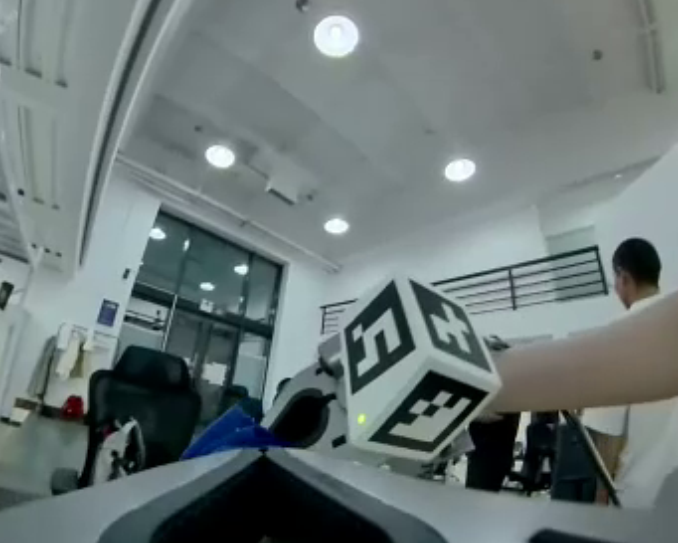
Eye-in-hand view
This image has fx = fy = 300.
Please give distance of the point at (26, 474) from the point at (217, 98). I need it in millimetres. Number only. 6152
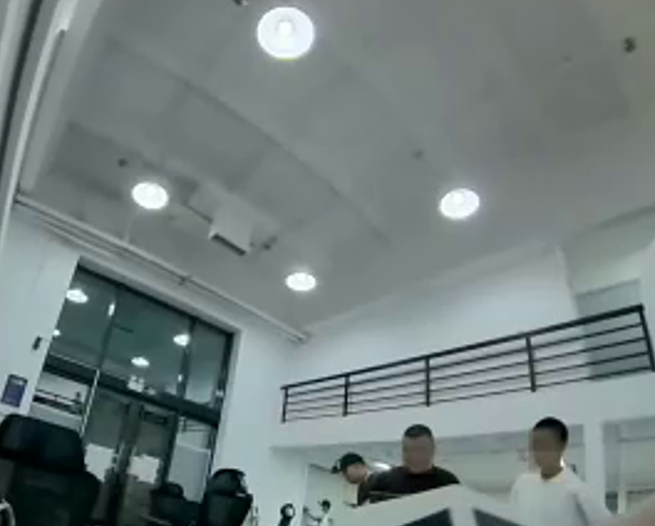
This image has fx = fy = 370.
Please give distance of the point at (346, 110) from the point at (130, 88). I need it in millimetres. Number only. 2920
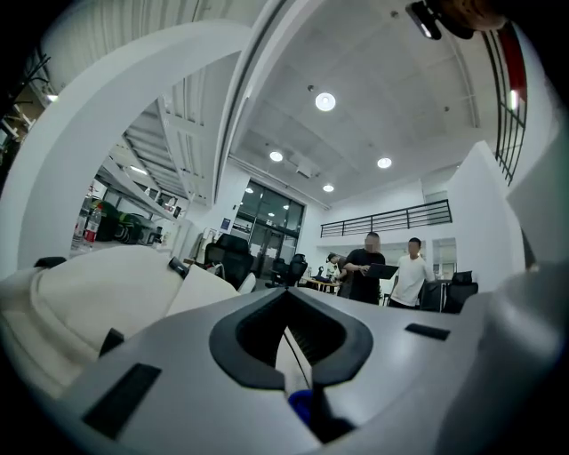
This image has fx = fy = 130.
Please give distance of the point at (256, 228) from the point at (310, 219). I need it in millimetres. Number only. 3142
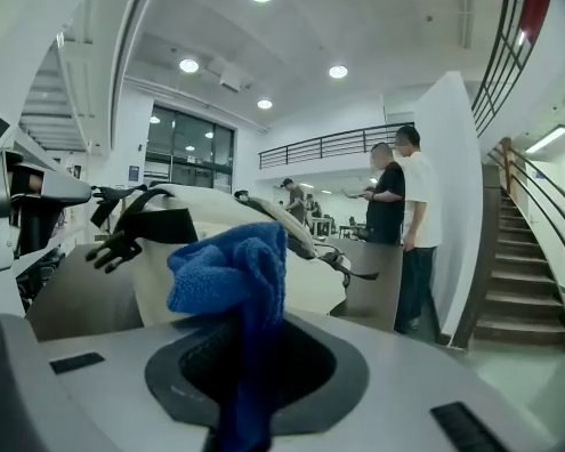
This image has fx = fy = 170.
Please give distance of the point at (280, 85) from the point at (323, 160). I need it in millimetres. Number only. 3285
